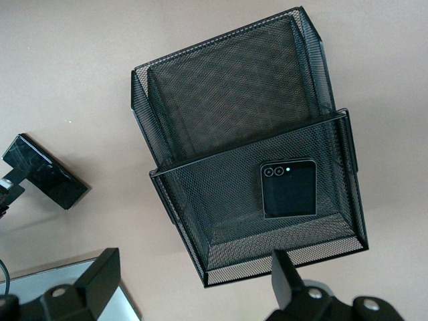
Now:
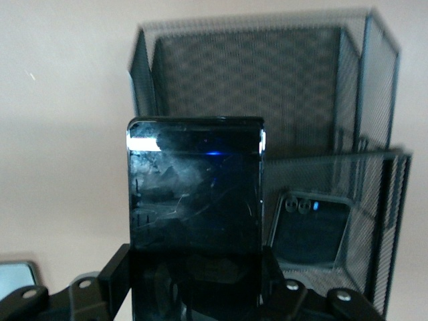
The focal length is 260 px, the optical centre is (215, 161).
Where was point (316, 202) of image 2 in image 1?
[287, 165]
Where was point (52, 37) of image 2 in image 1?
[75, 89]
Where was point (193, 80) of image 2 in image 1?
[183, 93]
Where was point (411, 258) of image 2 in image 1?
[410, 194]
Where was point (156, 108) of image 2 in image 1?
[159, 123]
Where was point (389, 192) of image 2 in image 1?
[344, 146]
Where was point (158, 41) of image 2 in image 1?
[149, 71]
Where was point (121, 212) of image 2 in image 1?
[157, 206]
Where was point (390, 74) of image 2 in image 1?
[321, 56]
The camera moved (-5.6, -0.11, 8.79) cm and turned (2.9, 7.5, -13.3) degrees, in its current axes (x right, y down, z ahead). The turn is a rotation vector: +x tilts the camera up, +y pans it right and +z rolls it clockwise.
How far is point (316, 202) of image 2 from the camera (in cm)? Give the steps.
Match in image 1: (287, 165)
Lens distortion: small
Without the rotation = (287, 165) rotated by (-2.9, -7.5, 13.3) degrees = (248, 190)
Parallax in x = 248 − 316 = -68 px
Pixels from centre = 248 − 215 = 33 px
Depth = (focal length × move right − pixels from centre × move ahead) / parallax = (260 × (-5.6) − 33 × 8.79) / (-68) = (-1456 − 290.07) / (-68) = -1746.07 / (-68) = 25.7 cm
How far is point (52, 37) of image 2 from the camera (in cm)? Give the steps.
Match in image 1: (75, 89)
Lens distortion: small
Without the rotation = (75, 89) rotated by (-2.9, -7.5, 13.3) degrees = (52, 62)
Parallax in y = 62 − 37 = 25 px
Pixels from centre = 62 − 161 = -99 px
Depth = (focal length × move down − pixels from centre × move ahead) / parallax = (260 × (-0.11) − (-99) × 8.79) / 25 = (-28.6 − (-870.21)) / 25 = 841.61 / 25 = 33.7 cm
